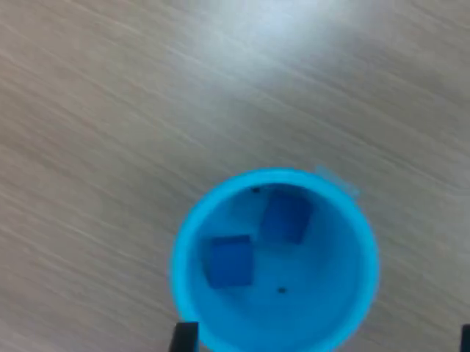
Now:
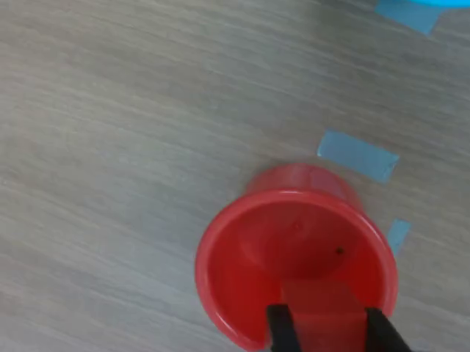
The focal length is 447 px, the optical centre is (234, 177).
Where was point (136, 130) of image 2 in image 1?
out of view
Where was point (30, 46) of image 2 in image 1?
out of view
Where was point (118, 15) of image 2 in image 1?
[15, 266]
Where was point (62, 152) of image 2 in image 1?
out of view
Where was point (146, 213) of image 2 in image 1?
out of view
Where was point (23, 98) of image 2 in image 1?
out of view
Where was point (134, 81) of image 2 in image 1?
[17, 320]
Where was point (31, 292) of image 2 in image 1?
out of view
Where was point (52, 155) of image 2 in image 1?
out of view
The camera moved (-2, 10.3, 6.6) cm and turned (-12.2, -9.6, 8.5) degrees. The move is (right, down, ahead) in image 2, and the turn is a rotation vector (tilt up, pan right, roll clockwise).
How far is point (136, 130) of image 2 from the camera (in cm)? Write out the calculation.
Match in image 1: out of view, so can't triangulate
Depth ≈ 28.5 cm
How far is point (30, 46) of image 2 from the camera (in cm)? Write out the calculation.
Match in image 1: out of view, so can't triangulate
Depth ≈ 28.0 cm
